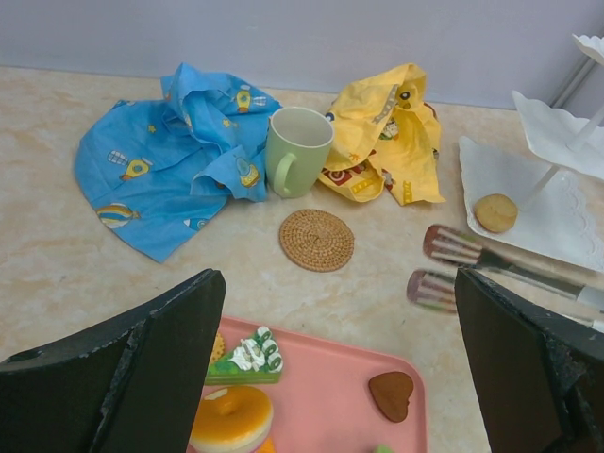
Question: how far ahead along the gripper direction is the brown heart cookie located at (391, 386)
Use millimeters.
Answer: 62 mm

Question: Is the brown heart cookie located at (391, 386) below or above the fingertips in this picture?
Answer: Below

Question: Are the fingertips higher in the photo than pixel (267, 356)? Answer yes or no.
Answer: Yes

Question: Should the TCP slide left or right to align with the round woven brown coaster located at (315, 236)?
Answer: Left

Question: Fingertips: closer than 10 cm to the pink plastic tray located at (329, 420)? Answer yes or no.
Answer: No

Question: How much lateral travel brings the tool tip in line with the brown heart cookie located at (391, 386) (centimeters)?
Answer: 5.4 cm to the right

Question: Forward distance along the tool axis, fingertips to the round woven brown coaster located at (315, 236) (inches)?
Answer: 9.8 in

